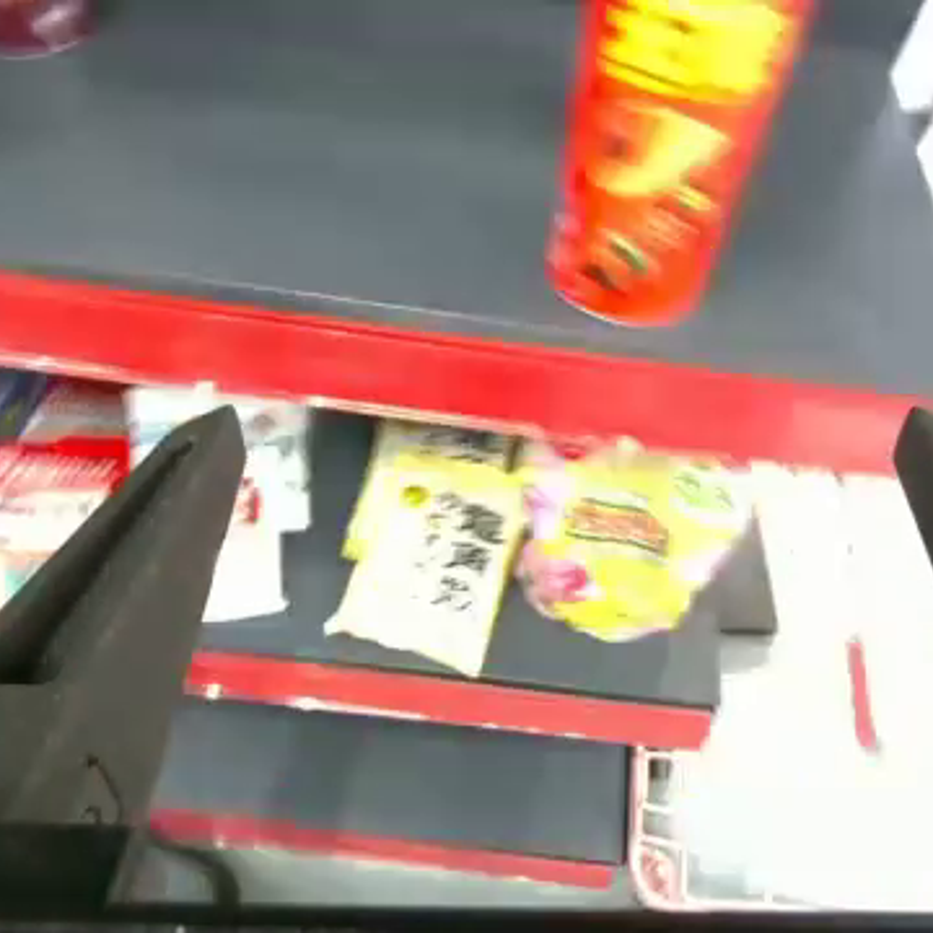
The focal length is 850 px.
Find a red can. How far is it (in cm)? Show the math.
Pixel: (672, 143)
Opposite edges: (569, 137), (751, 167)
Apparent size = √((751 − 569)² + (167 − 137)²) = 184 px
True size ≈ 6.7 cm
Distance from the camera = focal length × true size / apparent size = 850 × 6.7 / 184 = 31.0 cm
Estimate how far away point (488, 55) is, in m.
0.49
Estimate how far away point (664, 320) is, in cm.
36.1
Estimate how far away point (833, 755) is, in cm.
122.0
